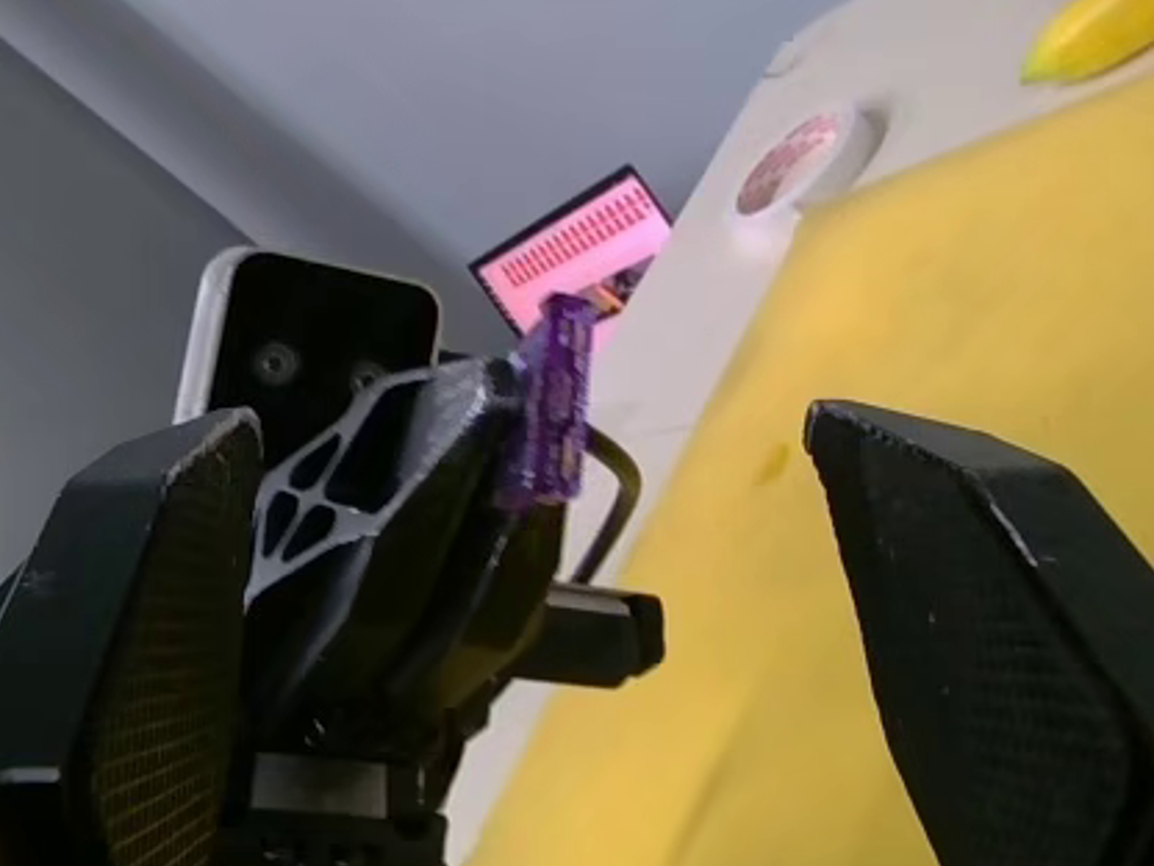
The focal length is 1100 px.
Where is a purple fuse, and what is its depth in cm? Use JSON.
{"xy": [545, 456], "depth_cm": 9.9}
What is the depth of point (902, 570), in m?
0.088
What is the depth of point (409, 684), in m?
0.128
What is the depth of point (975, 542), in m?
0.073
